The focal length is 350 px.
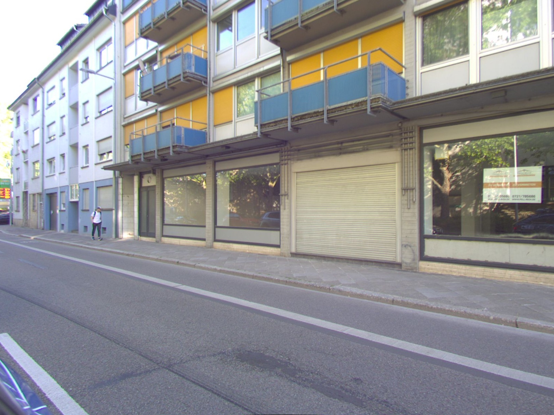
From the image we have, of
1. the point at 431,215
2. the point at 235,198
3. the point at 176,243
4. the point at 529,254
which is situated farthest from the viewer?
the point at 235,198

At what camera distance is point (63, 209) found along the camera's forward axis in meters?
26.5

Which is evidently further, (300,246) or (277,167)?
(277,167)

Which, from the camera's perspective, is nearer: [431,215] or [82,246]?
[431,215]

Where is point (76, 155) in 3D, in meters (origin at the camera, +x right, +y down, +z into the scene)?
(-14.71, -3.70, 25.76)

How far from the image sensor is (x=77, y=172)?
24.1 m

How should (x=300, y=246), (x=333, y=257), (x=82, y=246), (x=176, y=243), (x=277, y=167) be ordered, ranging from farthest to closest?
(x=82, y=246) → (x=176, y=243) → (x=277, y=167) → (x=300, y=246) → (x=333, y=257)

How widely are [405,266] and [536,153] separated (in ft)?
23.4

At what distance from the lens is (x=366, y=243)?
902cm

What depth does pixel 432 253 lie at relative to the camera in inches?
310

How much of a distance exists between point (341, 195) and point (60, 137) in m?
25.3

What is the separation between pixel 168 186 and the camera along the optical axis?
16504mm

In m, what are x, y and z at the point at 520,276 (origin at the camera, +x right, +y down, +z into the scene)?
(4.80, 1.32, 6.69)

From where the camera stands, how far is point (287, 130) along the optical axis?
9.36 m

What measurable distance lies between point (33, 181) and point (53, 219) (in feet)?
18.8

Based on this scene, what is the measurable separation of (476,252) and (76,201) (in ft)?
82.0

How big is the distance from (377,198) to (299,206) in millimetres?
2615

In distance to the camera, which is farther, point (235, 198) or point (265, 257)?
point (235, 198)

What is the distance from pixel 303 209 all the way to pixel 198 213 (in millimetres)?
8686

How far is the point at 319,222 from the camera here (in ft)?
33.0

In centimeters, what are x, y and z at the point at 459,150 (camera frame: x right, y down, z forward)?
(466, -142, 868)

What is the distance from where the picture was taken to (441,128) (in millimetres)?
7760

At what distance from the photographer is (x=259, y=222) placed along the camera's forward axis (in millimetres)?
20847
